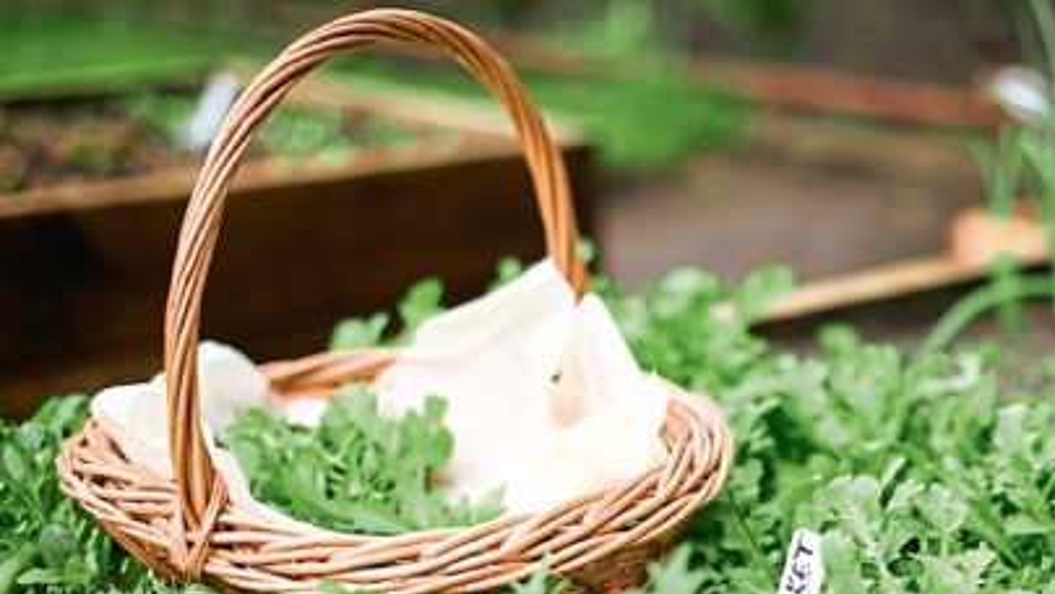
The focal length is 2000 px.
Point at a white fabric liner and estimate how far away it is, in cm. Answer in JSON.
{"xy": [488, 381], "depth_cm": 126.9}
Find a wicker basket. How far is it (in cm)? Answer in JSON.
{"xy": [418, 558], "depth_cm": 102.3}
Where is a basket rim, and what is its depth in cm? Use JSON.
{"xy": [402, 553], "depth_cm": 99.9}
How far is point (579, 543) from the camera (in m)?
1.006
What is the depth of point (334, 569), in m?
0.998
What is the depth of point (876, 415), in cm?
125.4
